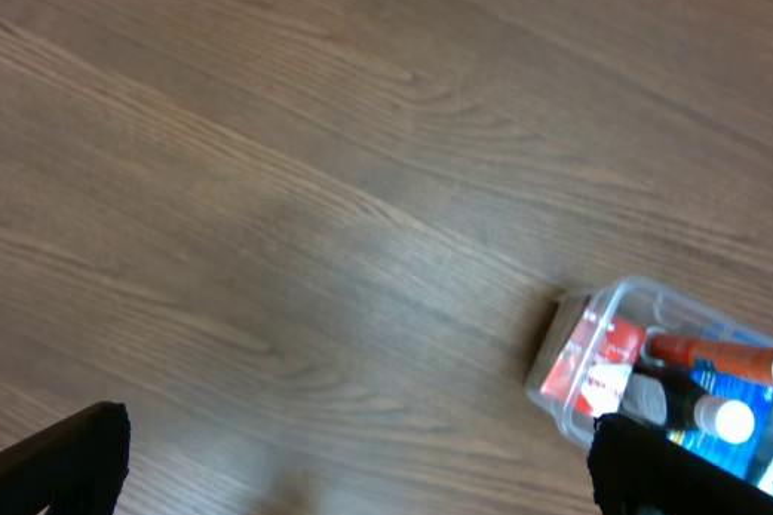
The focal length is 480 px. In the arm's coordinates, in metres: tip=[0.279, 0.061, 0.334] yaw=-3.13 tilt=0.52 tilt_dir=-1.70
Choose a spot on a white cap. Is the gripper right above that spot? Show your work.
White cap: at (723, 414)
Spot straight below the gripper: (325, 317)
Error right in the picture ≈ 0.284 m
Error up in the picture ≈ -0.060 m
Picture right, in the arm's axes = (cos(yaw), sin(yaw)) = (cos(-3.13), sin(-3.13)) = (-1.000, -0.012)
Picture up, in the arm's axes = (-sin(yaw), cos(yaw)) = (0.012, -1.000)
Move = error right · picture right + error up · picture up = 0.284 · (-1.000, -0.012) + (-0.060) · (0.012, -1.000) = (-0.285, 0.057) m
New position = tip + move = (0.279, 0.061) + (-0.285, 0.057) = (-0.006, 0.118) m
Length of the move = √((-0.285)² + 0.057²) = 0.291 m
Lined up (within 0.02 m)? 0.291 ≥ 0.02, so no
